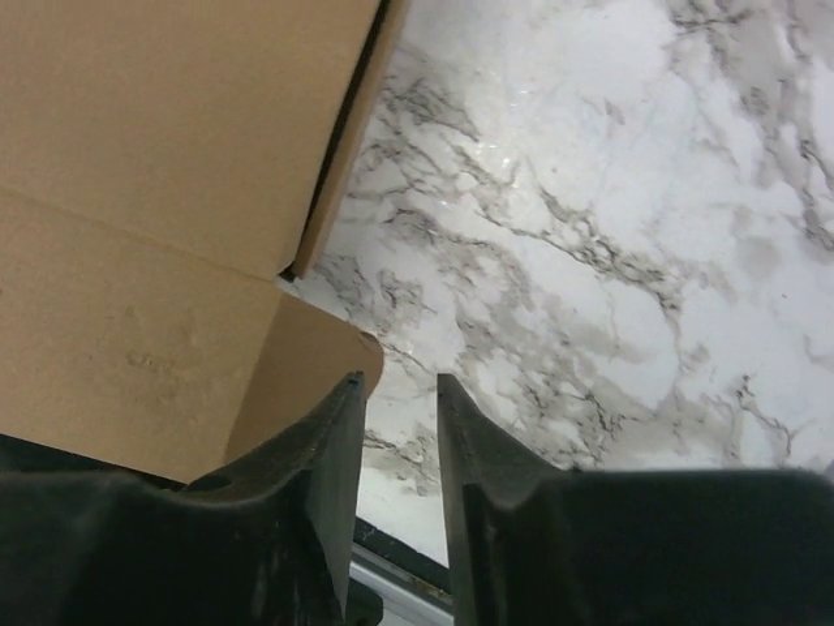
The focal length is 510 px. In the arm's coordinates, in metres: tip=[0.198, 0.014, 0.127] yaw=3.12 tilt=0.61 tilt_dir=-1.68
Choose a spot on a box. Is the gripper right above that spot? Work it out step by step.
Box: pixel (180, 137)
Where the gripper would land: (396, 293)
Error right in the picture ≈ -0.058 m
Error up in the picture ≈ 0.070 m
Picture right, in the arm's axes = (cos(yaw), sin(yaw)) = (cos(3.12), sin(3.12)) = (-1.000, 0.022)
Picture up, in the arm's axes = (-sin(yaw), cos(yaw)) = (-0.022, -1.000)
Move = error right * picture right + error up * picture up = -0.058 * (-1.000, 0.022) + 0.070 * (-0.022, -1.000) = (0.056, -0.071) m
New position = tip + move = (0.198, 0.014) + (0.056, -0.071) = (0.254, -0.057) m
Distance to move = sqrt(0.056^2 + (-0.071)^2) = 0.090 m
Lined up (within 0.02 m)? 0.090 >= 0.02, so no
